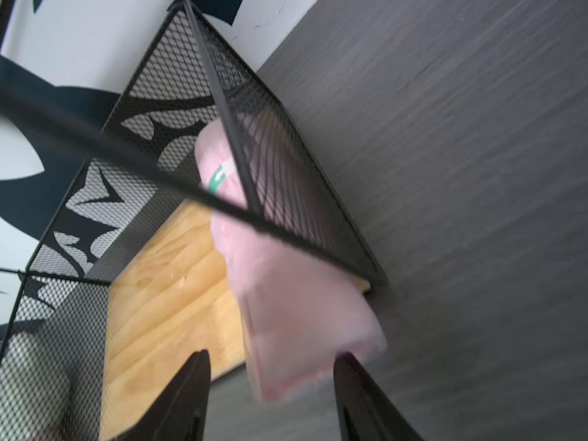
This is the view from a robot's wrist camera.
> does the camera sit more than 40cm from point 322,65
No
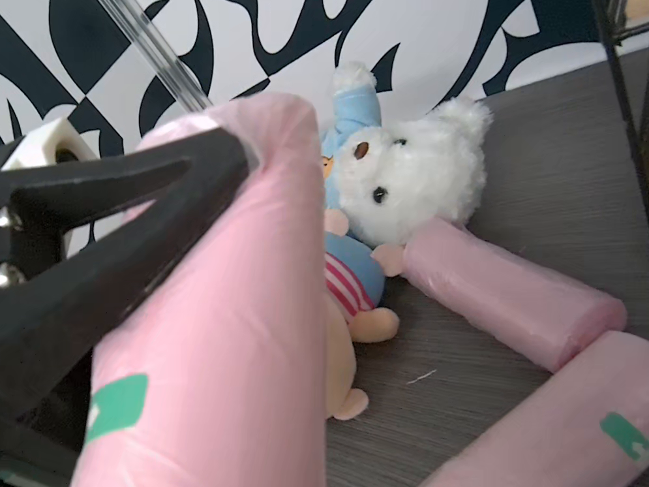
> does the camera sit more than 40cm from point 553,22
Yes
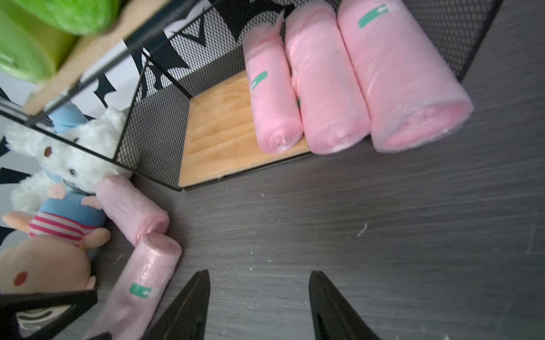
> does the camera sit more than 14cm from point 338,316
No
